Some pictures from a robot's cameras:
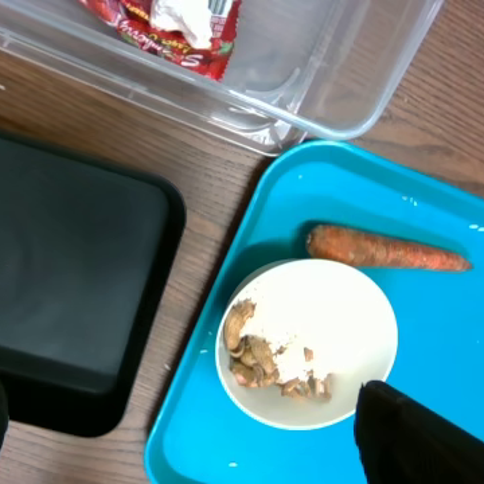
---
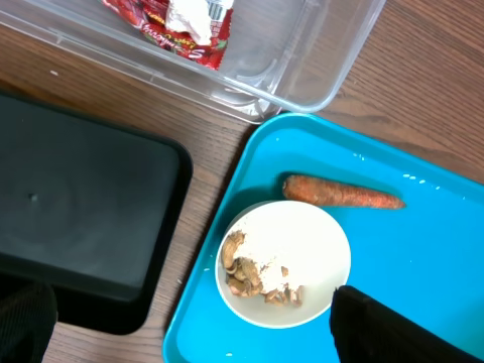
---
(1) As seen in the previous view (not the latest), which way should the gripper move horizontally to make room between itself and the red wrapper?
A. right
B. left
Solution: A
